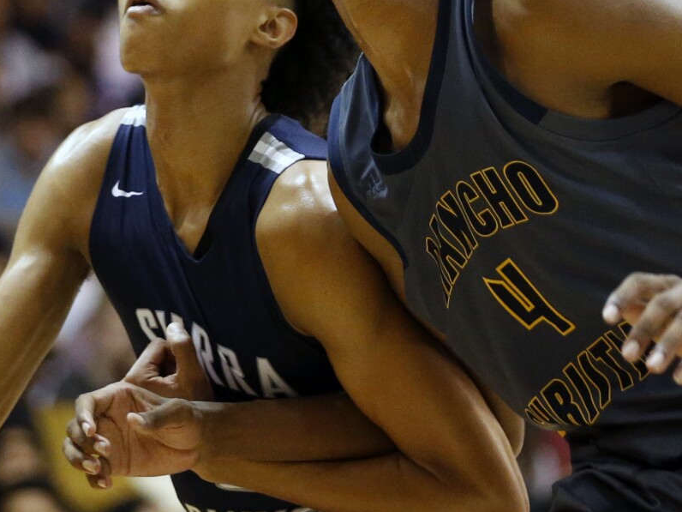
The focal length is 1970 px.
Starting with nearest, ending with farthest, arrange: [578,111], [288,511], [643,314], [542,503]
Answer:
1. [643,314]
2. [578,111]
3. [288,511]
4. [542,503]

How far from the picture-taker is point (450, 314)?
3.33m

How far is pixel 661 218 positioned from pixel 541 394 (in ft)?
1.26

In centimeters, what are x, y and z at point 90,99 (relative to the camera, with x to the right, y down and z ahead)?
(-124, -78, 980)

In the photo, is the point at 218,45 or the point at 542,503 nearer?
the point at 218,45

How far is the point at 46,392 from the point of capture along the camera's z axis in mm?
8280

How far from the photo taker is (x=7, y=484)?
707 centimetres

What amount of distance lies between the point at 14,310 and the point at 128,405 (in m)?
0.65

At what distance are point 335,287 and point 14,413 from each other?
170 inches

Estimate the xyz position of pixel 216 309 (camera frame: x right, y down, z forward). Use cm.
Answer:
(-23, 10, 367)

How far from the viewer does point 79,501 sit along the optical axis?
7.77m

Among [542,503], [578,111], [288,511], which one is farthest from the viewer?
[542,503]

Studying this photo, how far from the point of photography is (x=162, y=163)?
12.4 feet

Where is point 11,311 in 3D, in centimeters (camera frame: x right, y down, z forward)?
(-64, 11, 386)

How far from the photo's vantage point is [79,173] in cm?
390

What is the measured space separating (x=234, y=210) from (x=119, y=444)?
58 cm

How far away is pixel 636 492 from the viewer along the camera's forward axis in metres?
3.18

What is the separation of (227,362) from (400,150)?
25.2 inches

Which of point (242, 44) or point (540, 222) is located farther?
point (242, 44)

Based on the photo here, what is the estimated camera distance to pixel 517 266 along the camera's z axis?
3.18 m

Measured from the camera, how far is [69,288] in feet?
12.9

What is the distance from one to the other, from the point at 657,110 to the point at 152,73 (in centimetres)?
106

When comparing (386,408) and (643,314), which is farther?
(386,408)
